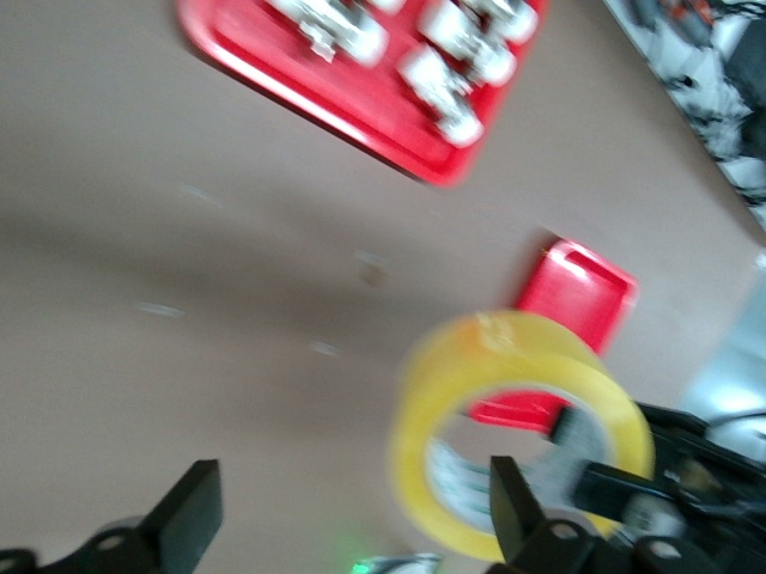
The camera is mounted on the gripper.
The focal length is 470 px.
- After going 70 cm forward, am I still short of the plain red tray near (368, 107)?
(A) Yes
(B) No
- B
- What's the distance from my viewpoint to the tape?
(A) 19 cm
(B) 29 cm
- B
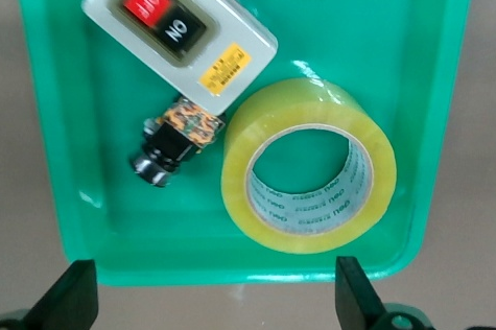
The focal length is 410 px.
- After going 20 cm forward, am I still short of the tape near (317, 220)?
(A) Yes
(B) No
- B
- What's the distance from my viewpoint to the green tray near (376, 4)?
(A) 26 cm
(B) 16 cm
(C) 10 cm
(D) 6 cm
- A
